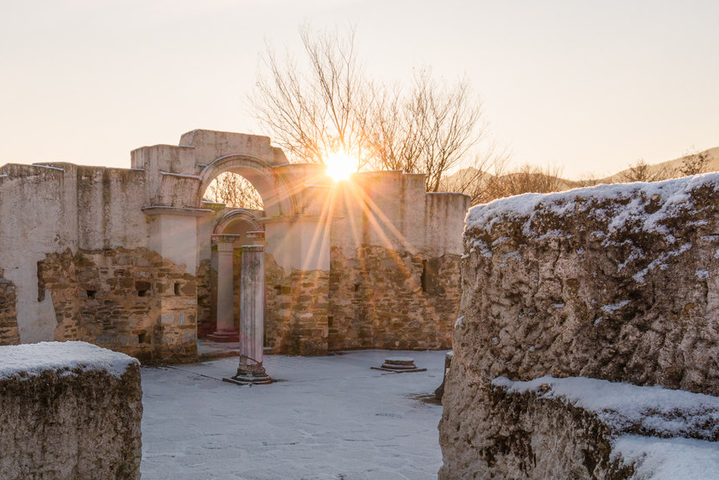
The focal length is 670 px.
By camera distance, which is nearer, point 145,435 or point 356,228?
point 145,435

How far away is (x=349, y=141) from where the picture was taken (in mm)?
23187

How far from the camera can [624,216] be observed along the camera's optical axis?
2476mm

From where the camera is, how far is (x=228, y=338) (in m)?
15.8

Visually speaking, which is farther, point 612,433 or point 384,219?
point 384,219

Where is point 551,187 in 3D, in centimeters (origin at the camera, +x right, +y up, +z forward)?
(747, 180, 3019)

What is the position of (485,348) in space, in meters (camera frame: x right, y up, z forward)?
(0.49, -0.47, 2.86)

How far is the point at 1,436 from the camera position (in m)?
2.42

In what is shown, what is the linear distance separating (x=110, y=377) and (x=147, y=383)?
701cm

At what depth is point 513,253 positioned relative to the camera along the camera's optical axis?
9.17ft

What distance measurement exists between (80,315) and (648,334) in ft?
32.5

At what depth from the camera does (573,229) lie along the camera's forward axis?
8.53 ft

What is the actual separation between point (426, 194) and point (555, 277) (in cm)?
1231

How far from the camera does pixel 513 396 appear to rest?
2685mm

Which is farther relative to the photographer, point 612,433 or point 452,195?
point 452,195

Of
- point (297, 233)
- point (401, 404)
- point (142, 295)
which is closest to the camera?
point (401, 404)

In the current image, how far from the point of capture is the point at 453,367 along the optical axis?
10.2 feet

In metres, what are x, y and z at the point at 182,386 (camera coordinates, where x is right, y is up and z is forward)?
(-2.65, -2.19, 9.41)

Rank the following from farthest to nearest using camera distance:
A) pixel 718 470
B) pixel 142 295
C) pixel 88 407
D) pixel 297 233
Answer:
1. pixel 297 233
2. pixel 142 295
3. pixel 88 407
4. pixel 718 470

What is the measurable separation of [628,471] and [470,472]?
980mm

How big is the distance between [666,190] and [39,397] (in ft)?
8.11

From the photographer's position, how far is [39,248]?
1007cm

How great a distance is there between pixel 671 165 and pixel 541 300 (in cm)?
2925
